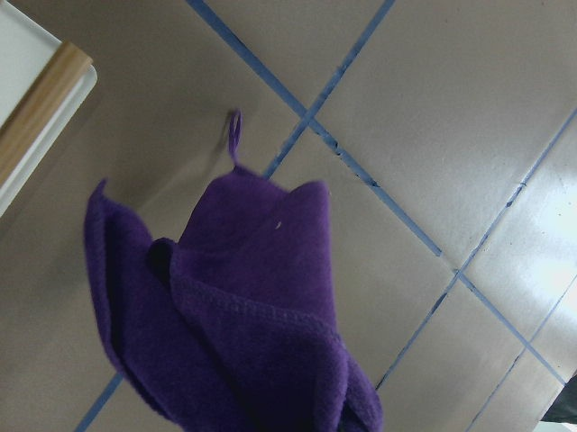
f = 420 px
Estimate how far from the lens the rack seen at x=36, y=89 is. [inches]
about 8.0 inches
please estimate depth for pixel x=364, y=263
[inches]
about 21.1 inches
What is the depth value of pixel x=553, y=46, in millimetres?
about 580 millimetres
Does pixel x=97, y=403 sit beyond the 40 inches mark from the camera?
no
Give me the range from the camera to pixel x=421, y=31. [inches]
about 17.7 inches
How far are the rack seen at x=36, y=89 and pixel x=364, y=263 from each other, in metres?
about 0.416 metres
